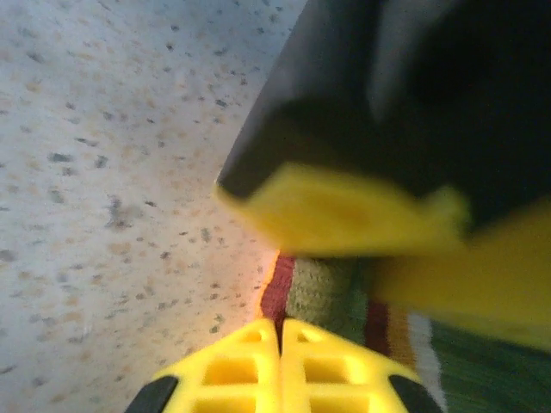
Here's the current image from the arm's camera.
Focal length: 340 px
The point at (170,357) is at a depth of 98mm.
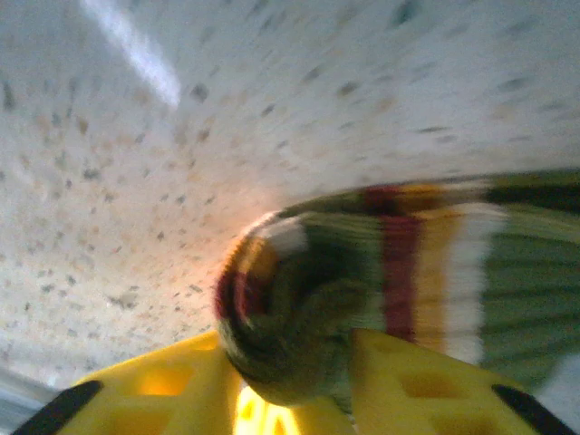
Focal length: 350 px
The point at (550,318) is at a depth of 101mm.
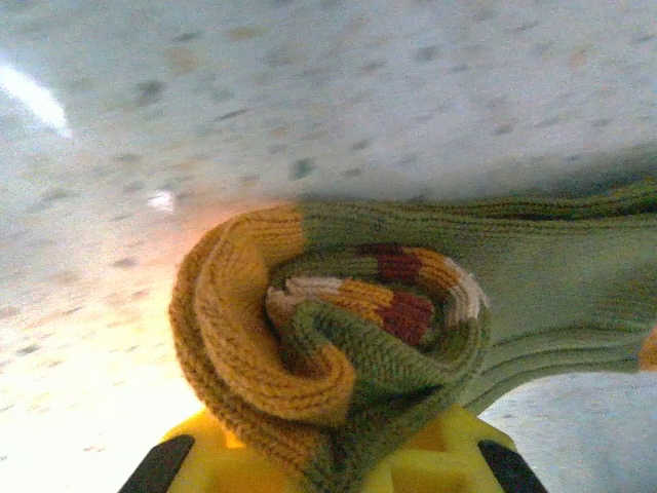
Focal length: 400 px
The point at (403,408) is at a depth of 71mm.
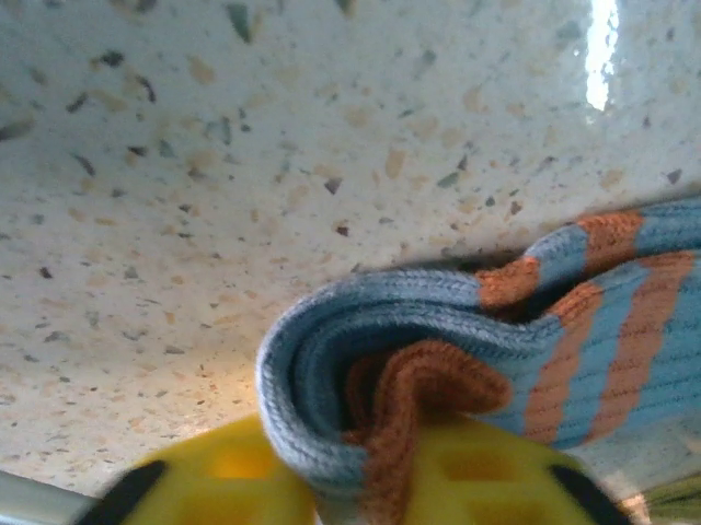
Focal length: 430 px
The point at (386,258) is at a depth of 71mm.
